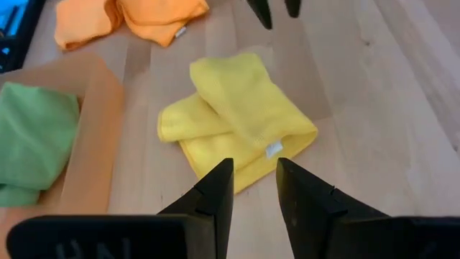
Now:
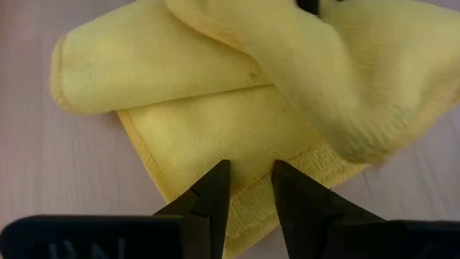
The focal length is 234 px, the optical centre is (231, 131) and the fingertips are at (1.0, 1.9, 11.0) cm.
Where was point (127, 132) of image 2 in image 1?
[183, 151]
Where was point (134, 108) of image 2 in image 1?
[187, 141]
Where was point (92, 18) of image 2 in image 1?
[172, 102]
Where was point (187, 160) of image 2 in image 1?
[208, 164]
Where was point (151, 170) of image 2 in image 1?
[194, 168]
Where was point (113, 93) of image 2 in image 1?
[181, 134]
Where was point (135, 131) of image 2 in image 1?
[186, 150]
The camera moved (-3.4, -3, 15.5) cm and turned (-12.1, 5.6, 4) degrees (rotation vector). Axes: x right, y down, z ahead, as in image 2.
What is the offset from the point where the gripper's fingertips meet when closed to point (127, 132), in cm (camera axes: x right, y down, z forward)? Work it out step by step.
Match in image 1: (183, 151)
Lens distortion: small
Corrected for the turn = (183, 151) rotated by (12.1, -5.6, -4) degrees = (158, 105)
Disparity in x = 158 - 127 = 31 px
Pixels from centre = 158 - 231 = -73 px
Depth = (focal length · move right - pixels from centre · move ahead) / disparity = (234 · (-3.4) - (-73) · 15.5) / 31 = (-795.6 - (-1131.5)) / 31 = 335.9 / 31 = 10.8 cm
Right of the camera = (x - centre x) · depth / focal length = (127 - 231) · 10.8 / 234 = -4.8 cm
Down from the camera = (y - centre y) · depth / focal length = (132 - 131) · 10.8 / 234 = 0.0 cm
Offset = (right, down, depth) - fingertips = (-4.8, 0.0, 10.8) - (1.0, 1.9, 11.0) = (-5.8, -1.9, -0.2) cm
Between the fingers? no
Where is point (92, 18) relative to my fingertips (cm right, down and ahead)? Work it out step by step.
Match in image 1: (172, 102)
Lens distortion: small
Corrected for the turn = (172, 102) rotated by (12.1, -5.6, -4) degrees = (139, 53)
Disparity in x = 139 - 92 = 47 px
Pixels from centre = 139 - 231 = -92 px
Depth = (focal length · move right - pixels from centre · move ahead) / disparity = (234 · (-3.4) - (-92) · 15.5) / 47 = (-795.6 - (-1426)) / 47 = 630.4 / 47 = 13.4 cm
Right of the camera ≈ -8.1 cm
Down from the camera ≈ -6.6 cm
Offset = (right, down, depth) - fingertips = (-8.1, -6.6, 13.4) - (1.0, 1.9, 11.0) = (-9.1, -8.5, 2.4) cm
Between the fingers? no
